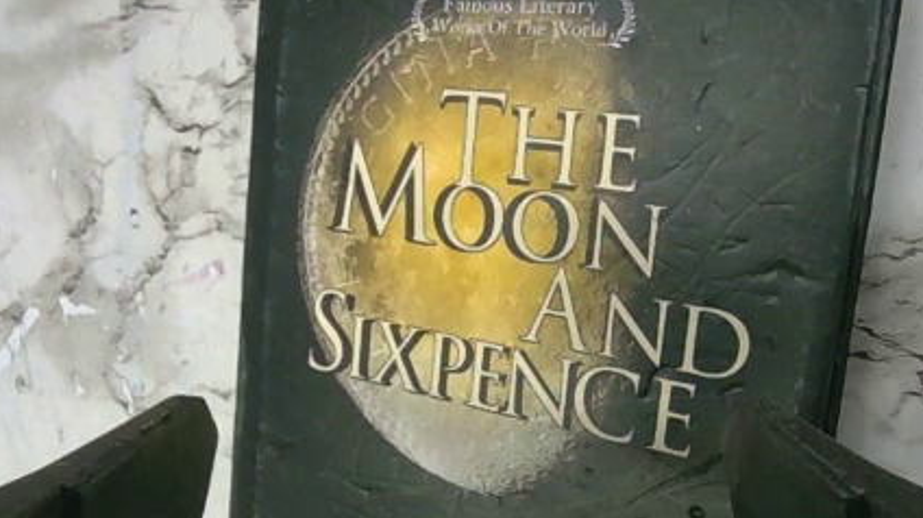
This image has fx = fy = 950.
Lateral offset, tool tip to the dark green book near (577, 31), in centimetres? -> right: 2.3 cm
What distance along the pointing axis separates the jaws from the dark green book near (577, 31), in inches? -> 3.4 in
